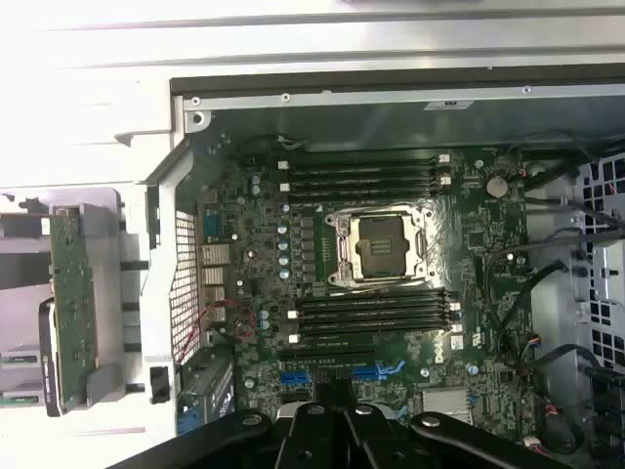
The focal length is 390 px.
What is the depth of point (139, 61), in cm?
38.0
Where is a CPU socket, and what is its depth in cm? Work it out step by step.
Position in the image: (383, 239)
Endpoints: (337, 248), (427, 244)
Span in pixels = √((427 - 337)² + (248 - 244)²) = 90 px
True span ≈ 8.4 cm
Distance = focal length × true span / span in pixels = 390 × 8.4 / 90 = 36.4 cm
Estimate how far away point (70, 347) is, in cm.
30.8
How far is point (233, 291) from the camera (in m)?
0.355
